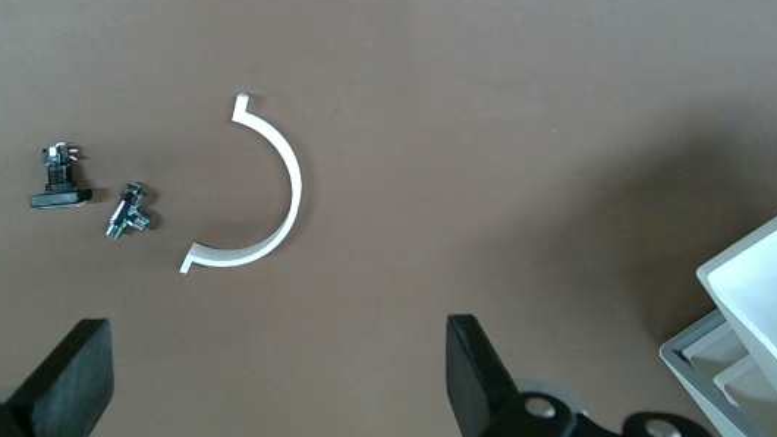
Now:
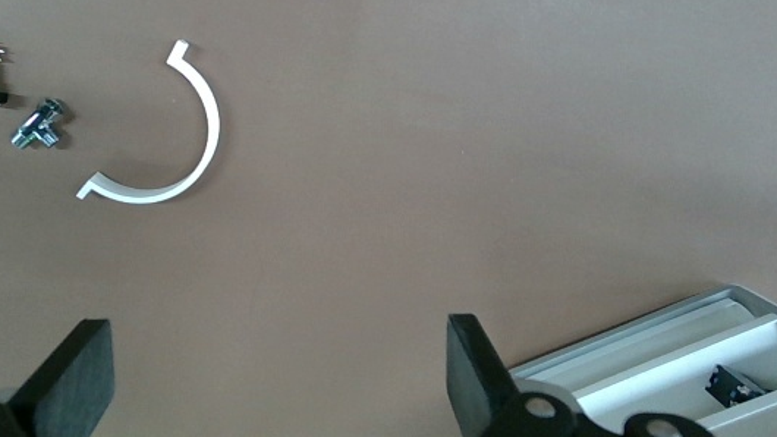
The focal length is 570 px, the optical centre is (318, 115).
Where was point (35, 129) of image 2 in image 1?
[125, 217]
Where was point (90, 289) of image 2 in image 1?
[215, 358]
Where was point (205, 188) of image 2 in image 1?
[302, 232]
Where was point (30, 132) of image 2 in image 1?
[121, 221]
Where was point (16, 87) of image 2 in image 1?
[97, 180]
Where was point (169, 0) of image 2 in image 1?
[219, 58]
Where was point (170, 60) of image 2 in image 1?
[235, 117]
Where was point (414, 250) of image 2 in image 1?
[529, 243]
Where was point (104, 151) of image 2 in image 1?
[195, 221]
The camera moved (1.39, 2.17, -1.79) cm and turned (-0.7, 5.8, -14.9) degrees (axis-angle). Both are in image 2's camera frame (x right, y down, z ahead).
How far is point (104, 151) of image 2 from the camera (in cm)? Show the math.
Same point in image 1: (195, 221)
Lens distortion: small
Without the rotation = (195, 221) rotated by (0.7, -5.8, 14.9) degrees = (111, 173)
Shift in y = 173 − 151 = 22 px
Pixels from centre = 173 − 115 = 58 px
Depth = (focal length × move down − pixels from centre × move ahead) ÷ shift = (570 × 2.17 − 58 × (-1.79)) ÷ 22 = (1236.9 − (-103.82)) ÷ 22 = 1340.72 ÷ 22 = 60.9 cm
